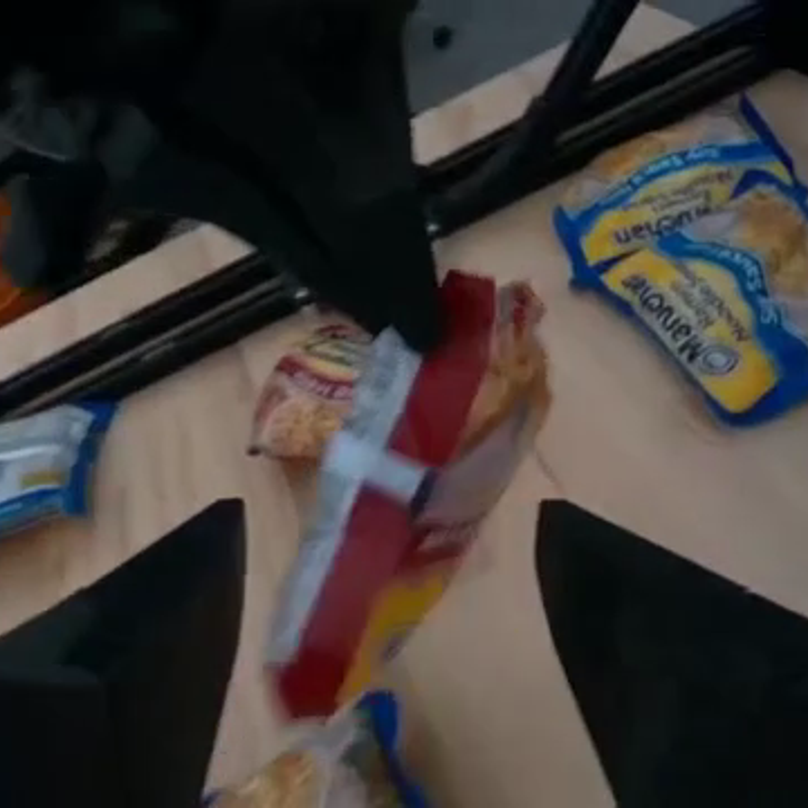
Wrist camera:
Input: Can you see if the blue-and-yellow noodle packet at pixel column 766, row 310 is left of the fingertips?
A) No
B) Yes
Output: A
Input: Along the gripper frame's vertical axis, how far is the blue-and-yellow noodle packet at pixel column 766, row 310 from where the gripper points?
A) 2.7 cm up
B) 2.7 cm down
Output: B
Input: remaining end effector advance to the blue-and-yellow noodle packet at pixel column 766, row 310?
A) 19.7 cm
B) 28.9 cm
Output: B
